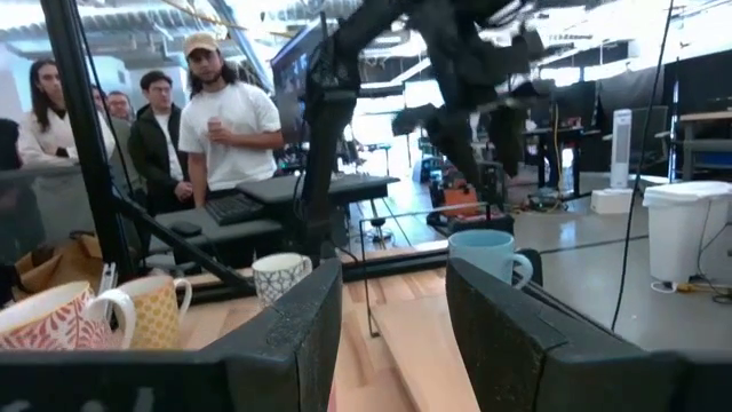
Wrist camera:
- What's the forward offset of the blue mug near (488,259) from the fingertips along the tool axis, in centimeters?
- Close to 33.0 cm.
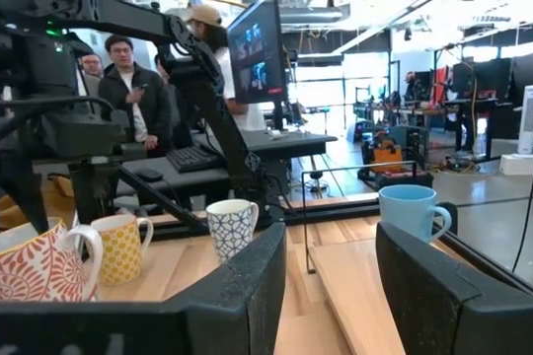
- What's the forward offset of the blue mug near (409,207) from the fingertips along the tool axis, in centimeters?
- Close to 33.3 cm.
